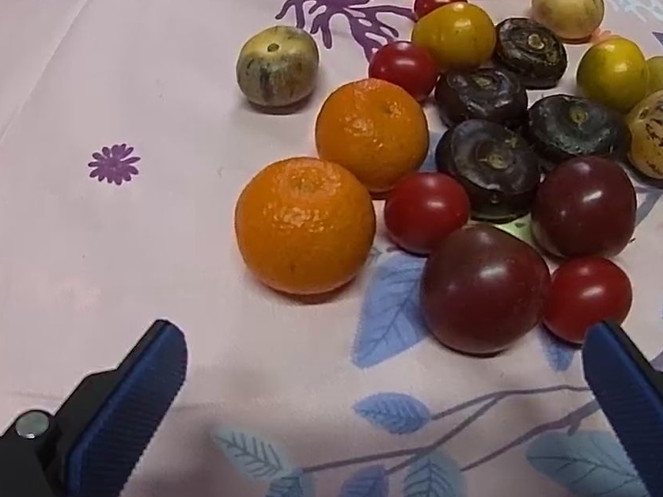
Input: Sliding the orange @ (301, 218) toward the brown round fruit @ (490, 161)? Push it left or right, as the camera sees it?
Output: right
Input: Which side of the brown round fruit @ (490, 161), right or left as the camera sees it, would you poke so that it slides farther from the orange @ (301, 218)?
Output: left
